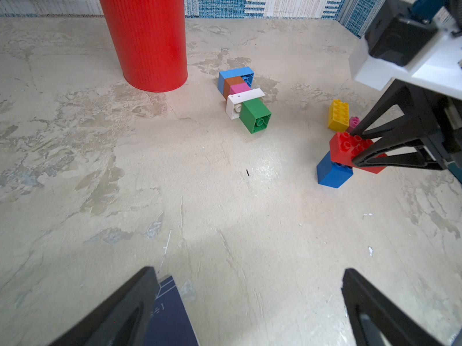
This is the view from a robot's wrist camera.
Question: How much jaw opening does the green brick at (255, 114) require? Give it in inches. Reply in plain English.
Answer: Close to 1.7 inches.

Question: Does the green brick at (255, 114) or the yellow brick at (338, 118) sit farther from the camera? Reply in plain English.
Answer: The yellow brick is deeper.

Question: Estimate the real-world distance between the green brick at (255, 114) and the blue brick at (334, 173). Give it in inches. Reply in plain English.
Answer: I'd say 5.6 inches.

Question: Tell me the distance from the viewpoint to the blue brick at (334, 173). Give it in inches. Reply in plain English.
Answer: 10.5 inches.

